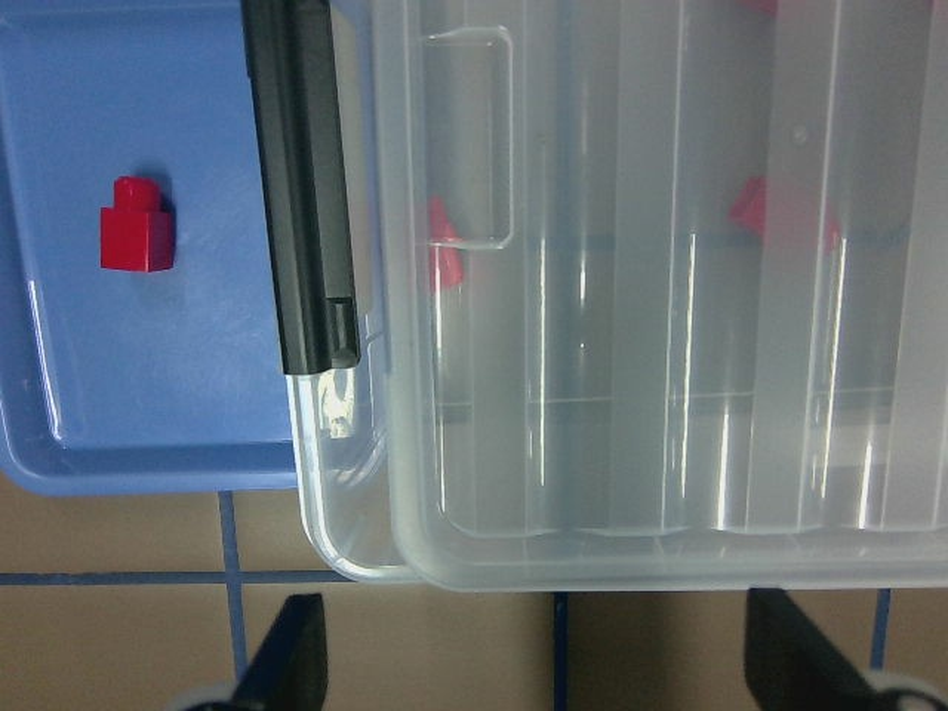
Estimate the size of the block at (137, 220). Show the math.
True span ≈ 6.0 cm
Endpoints: (137, 175), (137, 271)
Span in pixels = 271 - 175 = 96 px
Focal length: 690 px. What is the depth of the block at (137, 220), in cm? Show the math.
Depth = focal length · true span / span in pixels = 690 · 6.0 / 96 = 43.1 cm
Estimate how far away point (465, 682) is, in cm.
51.1
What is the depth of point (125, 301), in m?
0.46
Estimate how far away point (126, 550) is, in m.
0.49
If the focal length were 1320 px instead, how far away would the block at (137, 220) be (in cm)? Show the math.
Depth = focal length · true span / span in pixels = 1320 · 6.0 / 96 = 82.5 cm
